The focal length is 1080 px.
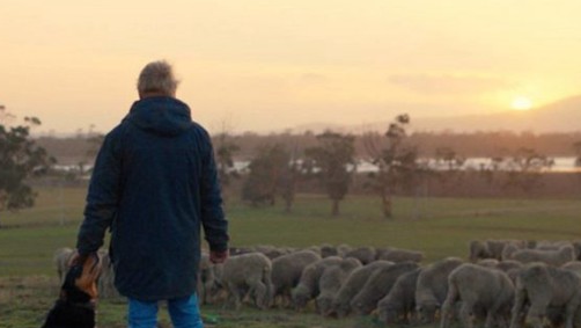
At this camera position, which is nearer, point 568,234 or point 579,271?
point 579,271

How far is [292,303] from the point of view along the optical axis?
2223 centimetres

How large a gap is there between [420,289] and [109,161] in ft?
38.9

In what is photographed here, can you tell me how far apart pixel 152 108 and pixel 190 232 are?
1.03m

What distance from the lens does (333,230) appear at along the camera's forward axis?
2208 inches

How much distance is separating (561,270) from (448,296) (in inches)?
84.4

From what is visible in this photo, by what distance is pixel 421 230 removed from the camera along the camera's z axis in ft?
186

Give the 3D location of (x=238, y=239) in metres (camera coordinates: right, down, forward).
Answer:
(-2.31, 3.39, 48.77)

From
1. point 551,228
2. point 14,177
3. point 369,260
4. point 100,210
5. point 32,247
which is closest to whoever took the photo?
point 100,210

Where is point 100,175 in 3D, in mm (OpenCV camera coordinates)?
(-1461, 91, 8440)

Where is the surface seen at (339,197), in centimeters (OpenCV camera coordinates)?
(340, 232, 7459)

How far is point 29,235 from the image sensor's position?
5370cm

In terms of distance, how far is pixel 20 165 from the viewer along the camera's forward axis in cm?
6710

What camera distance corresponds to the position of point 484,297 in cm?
1868

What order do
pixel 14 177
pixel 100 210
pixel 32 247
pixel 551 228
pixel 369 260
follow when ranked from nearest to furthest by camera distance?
pixel 100 210
pixel 369 260
pixel 32 247
pixel 551 228
pixel 14 177

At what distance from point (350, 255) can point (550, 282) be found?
1006cm

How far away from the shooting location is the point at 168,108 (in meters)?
8.59

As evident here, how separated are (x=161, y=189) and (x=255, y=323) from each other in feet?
32.3

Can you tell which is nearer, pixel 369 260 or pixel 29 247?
pixel 369 260

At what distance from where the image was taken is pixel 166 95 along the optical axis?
8711 millimetres

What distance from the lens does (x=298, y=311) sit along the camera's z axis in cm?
2152

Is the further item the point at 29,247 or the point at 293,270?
the point at 29,247

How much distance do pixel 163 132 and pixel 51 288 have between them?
15900mm
